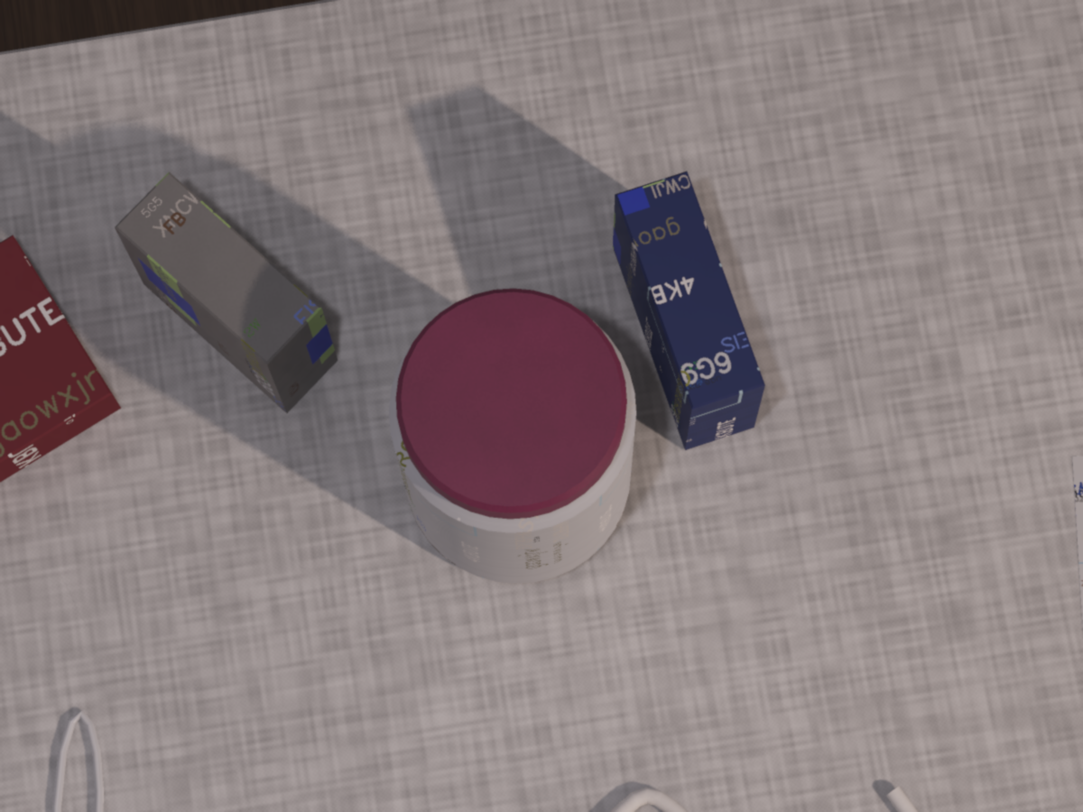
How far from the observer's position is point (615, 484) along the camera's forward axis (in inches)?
42.50

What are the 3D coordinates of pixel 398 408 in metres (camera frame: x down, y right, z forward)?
(0.001, -0.051, 1.055)

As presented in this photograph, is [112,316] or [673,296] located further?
[112,316]

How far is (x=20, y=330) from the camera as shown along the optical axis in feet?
3.835

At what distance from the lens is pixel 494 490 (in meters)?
1.047

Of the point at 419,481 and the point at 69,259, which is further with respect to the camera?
the point at 69,259

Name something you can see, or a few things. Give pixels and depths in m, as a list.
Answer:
- box [227,292]: 1.115 m

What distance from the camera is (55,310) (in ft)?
3.841

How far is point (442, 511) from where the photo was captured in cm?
106.5

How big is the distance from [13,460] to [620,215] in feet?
0.841

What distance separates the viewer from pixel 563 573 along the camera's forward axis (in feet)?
3.818

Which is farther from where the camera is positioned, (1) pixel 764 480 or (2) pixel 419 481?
(1) pixel 764 480

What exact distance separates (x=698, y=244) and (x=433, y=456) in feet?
0.481

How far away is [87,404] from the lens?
116.2 centimetres

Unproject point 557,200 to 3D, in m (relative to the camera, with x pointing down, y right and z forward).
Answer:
(-0.083, 0.006, 1.206)

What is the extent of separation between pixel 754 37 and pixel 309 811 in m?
0.362

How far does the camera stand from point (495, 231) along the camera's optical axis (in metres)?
1.203

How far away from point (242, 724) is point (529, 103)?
278mm
